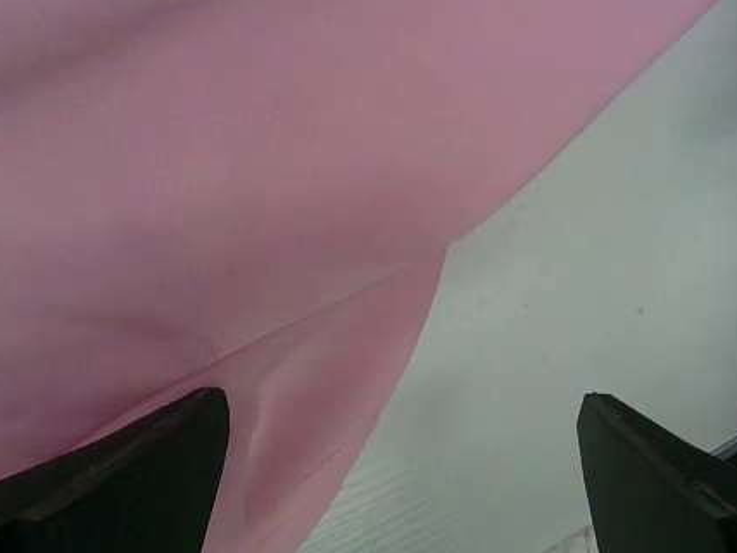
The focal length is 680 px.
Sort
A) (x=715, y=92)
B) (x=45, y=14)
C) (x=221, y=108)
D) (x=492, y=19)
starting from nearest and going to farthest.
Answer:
(x=45, y=14) → (x=221, y=108) → (x=492, y=19) → (x=715, y=92)

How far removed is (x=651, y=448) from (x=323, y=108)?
116 millimetres

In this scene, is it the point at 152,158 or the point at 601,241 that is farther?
the point at 601,241

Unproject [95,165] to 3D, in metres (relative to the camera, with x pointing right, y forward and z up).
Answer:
(-0.058, 0.151, 0.023)

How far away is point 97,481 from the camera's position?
95mm

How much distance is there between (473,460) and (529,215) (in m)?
0.087

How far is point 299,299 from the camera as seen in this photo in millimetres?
180

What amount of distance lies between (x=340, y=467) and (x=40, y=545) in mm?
127

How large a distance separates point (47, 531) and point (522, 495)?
20.2 centimetres

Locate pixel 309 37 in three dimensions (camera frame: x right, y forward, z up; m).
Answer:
(-0.014, 0.171, 0.058)

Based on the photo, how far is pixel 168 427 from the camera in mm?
120

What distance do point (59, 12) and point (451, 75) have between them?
0.100 metres

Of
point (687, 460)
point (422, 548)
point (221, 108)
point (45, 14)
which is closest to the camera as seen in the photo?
point (687, 460)

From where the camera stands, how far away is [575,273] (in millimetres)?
240

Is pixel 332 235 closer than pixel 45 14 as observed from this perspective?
No

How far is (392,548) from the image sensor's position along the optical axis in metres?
0.220

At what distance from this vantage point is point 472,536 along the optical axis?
239 mm

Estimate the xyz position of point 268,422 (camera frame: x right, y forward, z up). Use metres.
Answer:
(-0.027, 0.183, -0.040)

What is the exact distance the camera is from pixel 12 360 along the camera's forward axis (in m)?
0.149

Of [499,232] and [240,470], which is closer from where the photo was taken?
[240,470]

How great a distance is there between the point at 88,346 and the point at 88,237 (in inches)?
0.96

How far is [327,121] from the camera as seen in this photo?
0.176m

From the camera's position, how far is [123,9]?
14.8 cm
